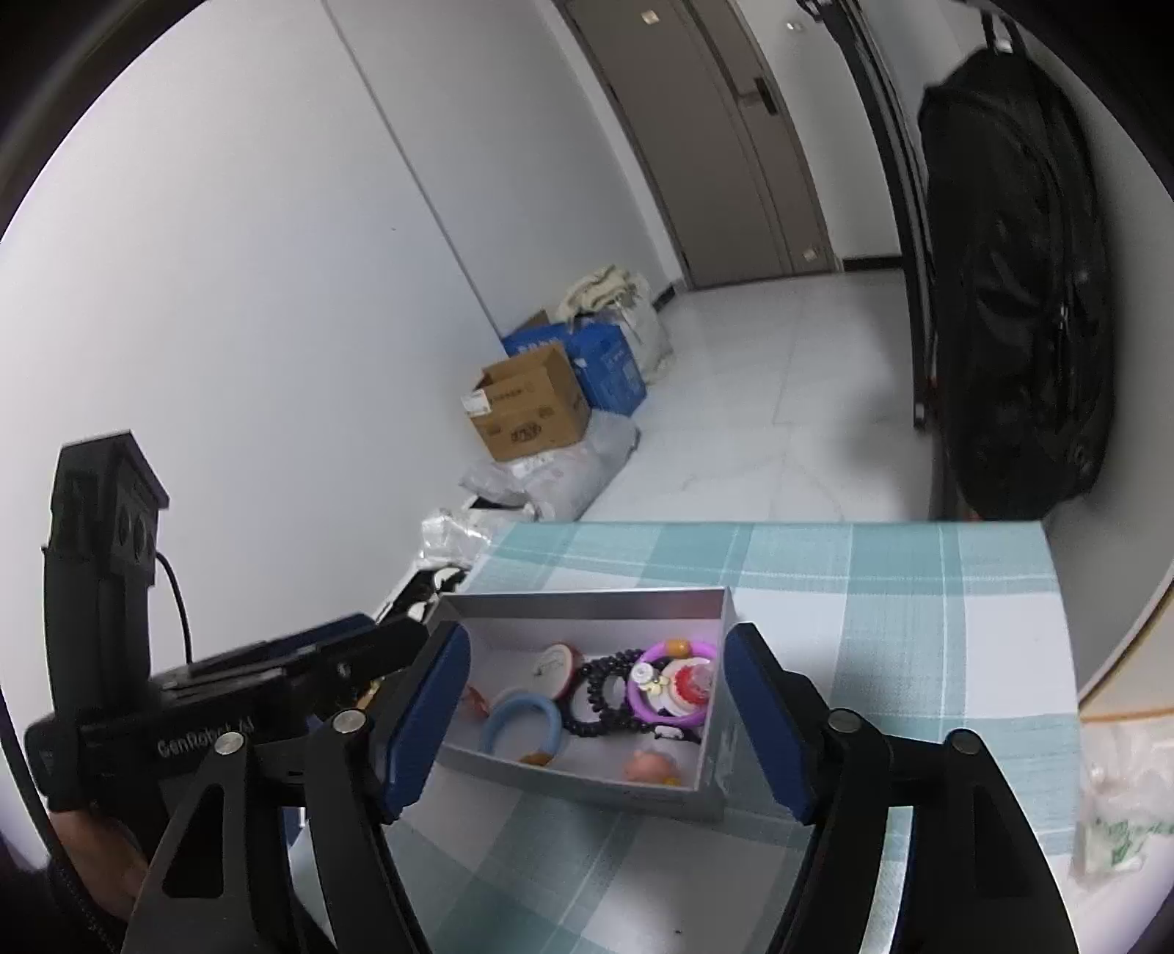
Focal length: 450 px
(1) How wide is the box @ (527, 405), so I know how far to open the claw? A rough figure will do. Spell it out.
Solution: twenty-nine centimetres
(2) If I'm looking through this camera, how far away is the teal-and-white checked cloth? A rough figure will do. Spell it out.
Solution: nineteen centimetres
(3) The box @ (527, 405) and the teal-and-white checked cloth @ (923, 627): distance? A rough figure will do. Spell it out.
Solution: one hundred one centimetres
